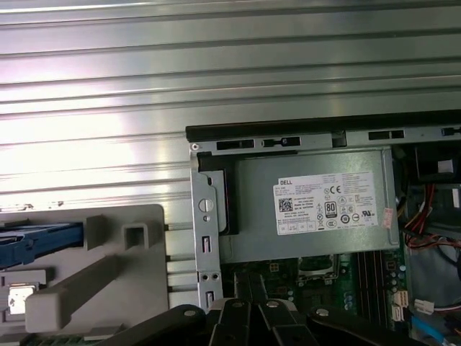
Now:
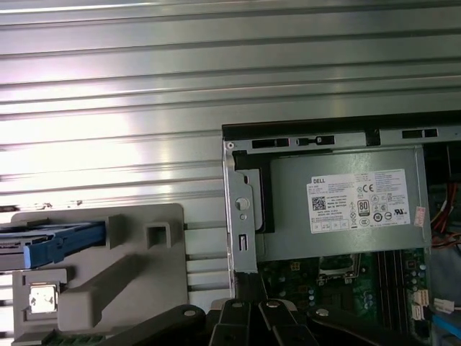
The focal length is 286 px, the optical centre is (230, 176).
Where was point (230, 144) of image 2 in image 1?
[194, 145]
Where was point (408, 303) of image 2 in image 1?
[388, 304]
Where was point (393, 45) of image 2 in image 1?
[375, 45]
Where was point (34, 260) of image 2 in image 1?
[1, 262]
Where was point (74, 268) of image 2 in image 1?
[54, 269]
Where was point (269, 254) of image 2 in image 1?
[235, 255]
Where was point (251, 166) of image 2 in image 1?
[215, 167]
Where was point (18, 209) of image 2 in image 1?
[0, 210]
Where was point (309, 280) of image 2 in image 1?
[289, 281]
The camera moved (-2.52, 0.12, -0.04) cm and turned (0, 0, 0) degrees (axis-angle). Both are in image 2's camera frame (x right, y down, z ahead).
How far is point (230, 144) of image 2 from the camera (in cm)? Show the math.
Same point in image 1: (194, 145)
Lens distortion: small
With the camera's turn undone = (194, 145) rotated by (0, 0, 0) degrees = (194, 145)
Parallax in x = 194 − 230 = -36 px
Pixels from centre = 194 − 230 = -36 px
Depth = (focal length × move right − pixels from centre × move ahead) / parallax = (286 × (-2.52) − (-36) × (-0.04)) / (-36) = (-720.72 − 1.44) / (-36) = -722.16 / (-36) = 20.1 cm
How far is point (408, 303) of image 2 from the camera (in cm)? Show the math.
Same point in image 1: (388, 304)
Lens distortion: small
With the camera's turn undone = (388, 304) rotated by (0, 0, 0) degrees = (388, 304)
Parallax in x = 388 − 408 = -20 px
Pixels from centre = 388 − 230 = 158 px
Depth = (focal length × move right − pixels from centre × move ahead) / parallax = (286 × (-2.52) − 158 × (-0.04)) / (-20) = (-720.72 − (-6.32)) / (-20) = -714.4 / (-20) = 35.7 cm
